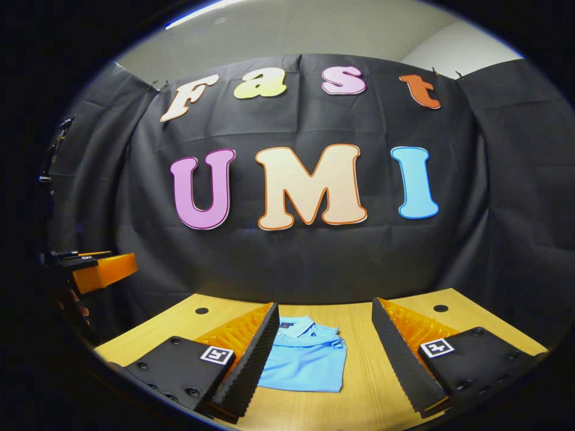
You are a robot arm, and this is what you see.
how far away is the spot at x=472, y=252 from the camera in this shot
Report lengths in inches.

20.2 in

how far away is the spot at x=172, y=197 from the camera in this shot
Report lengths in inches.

24.9 in

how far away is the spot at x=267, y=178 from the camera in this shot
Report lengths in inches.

24.6 in

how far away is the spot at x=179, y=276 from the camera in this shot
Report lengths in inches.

25.4 in

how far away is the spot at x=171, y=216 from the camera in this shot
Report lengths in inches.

24.8 in

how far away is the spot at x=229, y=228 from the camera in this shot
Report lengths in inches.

25.5 in

